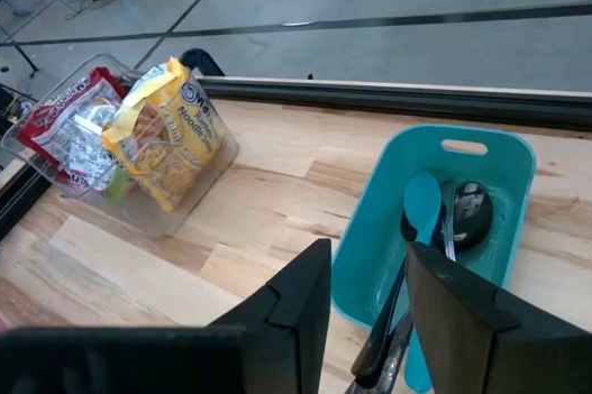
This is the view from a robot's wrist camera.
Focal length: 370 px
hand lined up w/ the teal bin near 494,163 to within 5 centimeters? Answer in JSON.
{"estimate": false}
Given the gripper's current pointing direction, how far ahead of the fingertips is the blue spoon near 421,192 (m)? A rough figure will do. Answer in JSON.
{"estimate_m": 0.18}
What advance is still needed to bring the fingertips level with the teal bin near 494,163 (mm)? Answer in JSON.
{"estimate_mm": 167}
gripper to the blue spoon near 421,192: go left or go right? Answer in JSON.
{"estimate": "right"}
